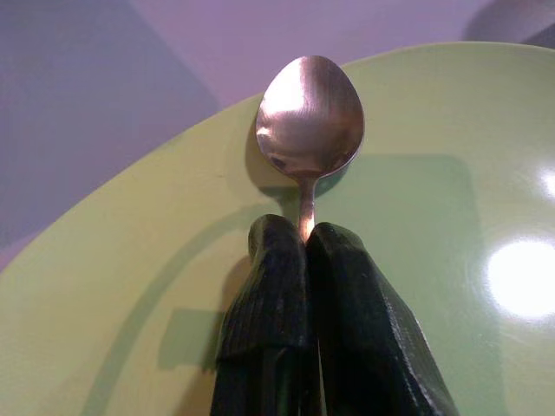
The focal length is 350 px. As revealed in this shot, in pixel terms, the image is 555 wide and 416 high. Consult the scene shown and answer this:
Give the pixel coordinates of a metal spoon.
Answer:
(308,118)

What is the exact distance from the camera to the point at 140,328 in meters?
0.100

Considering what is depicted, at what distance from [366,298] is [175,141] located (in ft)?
0.286

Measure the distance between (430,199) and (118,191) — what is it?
10.3cm

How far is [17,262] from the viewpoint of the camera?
11.2 cm

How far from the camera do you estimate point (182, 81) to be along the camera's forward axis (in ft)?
0.609

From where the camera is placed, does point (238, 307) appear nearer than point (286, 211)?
Yes

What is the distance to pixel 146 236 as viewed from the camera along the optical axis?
11.1 centimetres

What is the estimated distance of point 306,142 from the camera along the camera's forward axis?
4.84 inches

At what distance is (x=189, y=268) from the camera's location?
107mm

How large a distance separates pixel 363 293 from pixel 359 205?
50 mm

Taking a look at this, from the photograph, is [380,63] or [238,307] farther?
[380,63]

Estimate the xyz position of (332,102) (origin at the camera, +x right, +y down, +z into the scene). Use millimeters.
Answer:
(18, -38, 124)

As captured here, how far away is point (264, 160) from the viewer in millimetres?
123

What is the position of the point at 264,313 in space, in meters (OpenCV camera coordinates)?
(-0.003, 0.019, 0.064)

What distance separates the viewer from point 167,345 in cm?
9.8

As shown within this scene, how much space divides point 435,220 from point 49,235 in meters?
0.125

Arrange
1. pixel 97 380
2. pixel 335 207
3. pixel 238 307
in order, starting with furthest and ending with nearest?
pixel 335 207, pixel 97 380, pixel 238 307
